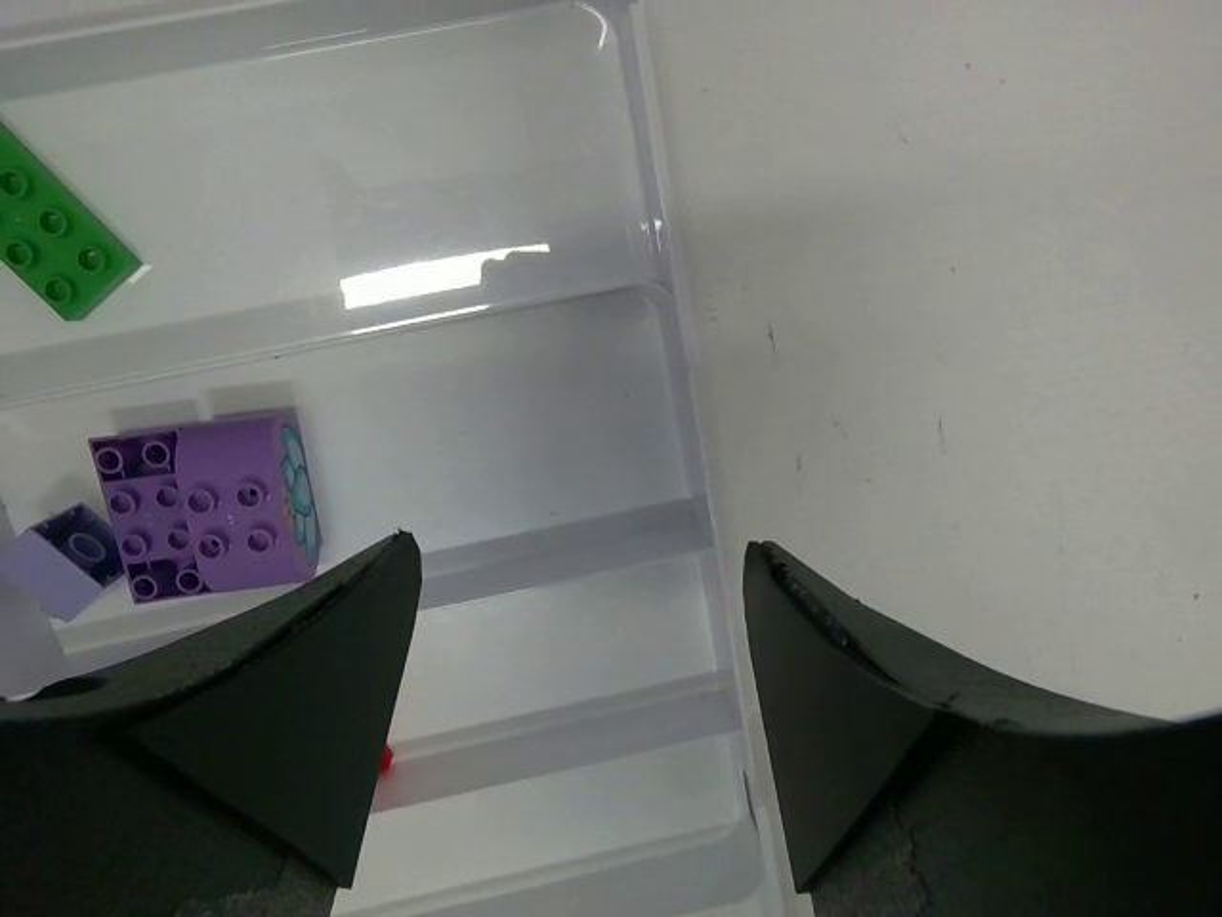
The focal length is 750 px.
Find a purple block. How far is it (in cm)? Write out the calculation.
Pixel: (210, 501)
Opposite edges: (112, 523), (310, 492)
Size in the image = sqrt((310 - 112)**2 + (523 - 492)**2) = 200 px
Real size ~ 6.9 cm
Depth = focal length * real size / size in the image = 750 * 6.9 / 200 = 25.9 cm
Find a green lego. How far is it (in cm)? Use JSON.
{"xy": [69, 258], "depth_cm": 25.7}
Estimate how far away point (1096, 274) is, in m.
0.311
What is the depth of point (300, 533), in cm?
27.1
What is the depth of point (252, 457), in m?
0.253
